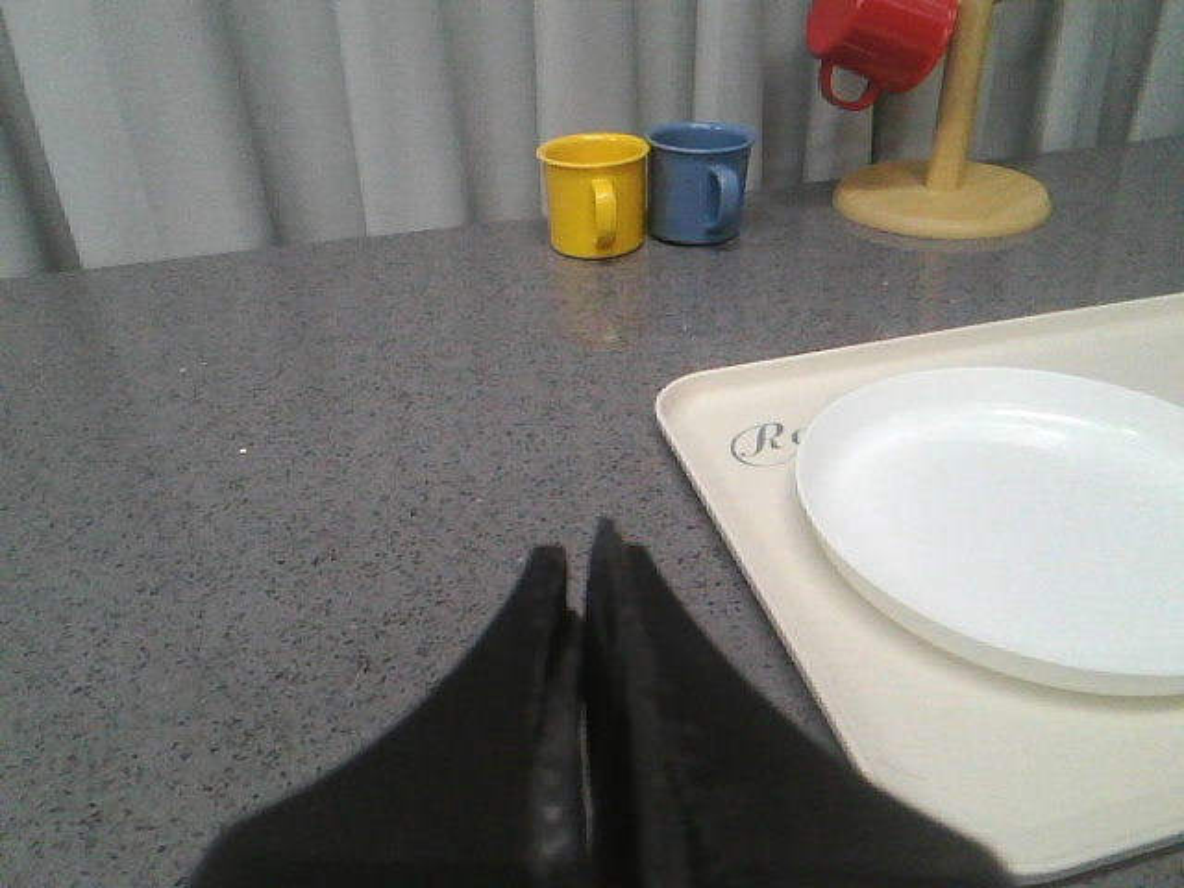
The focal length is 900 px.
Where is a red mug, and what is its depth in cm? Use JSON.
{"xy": [890, 41], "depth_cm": 57.4}
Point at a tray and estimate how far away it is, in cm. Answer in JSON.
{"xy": [1062, 777], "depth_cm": 26.0}
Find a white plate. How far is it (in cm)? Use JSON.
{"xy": [996, 504], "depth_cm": 36.5}
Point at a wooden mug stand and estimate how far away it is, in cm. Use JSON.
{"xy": [948, 195], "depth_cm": 66.1}
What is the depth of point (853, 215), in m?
0.657
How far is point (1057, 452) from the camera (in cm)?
39.2
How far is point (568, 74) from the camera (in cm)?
65.5
